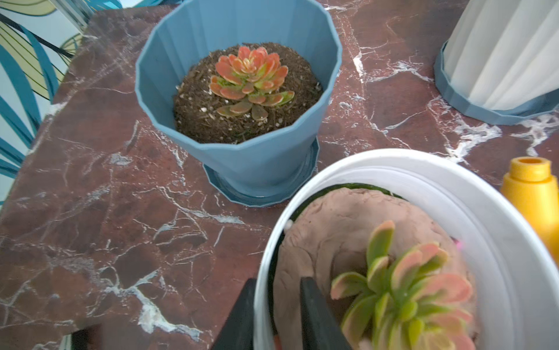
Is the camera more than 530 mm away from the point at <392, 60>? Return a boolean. False
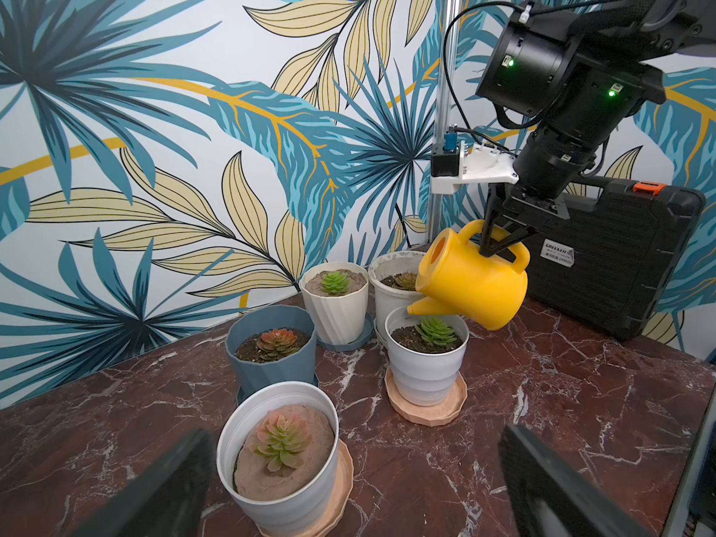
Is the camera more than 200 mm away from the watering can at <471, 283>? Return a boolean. True
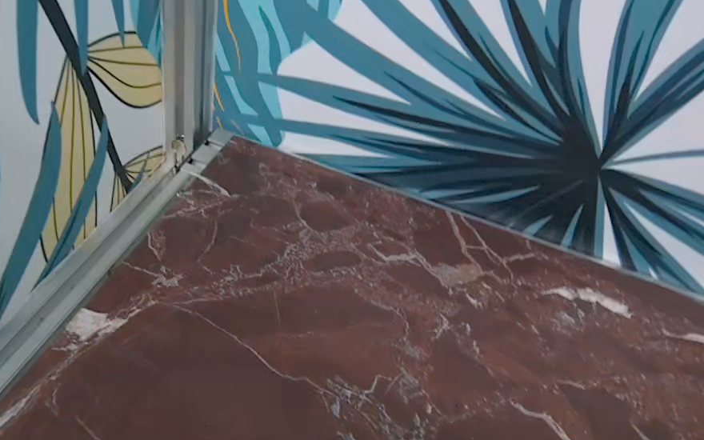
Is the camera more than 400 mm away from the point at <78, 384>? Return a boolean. False
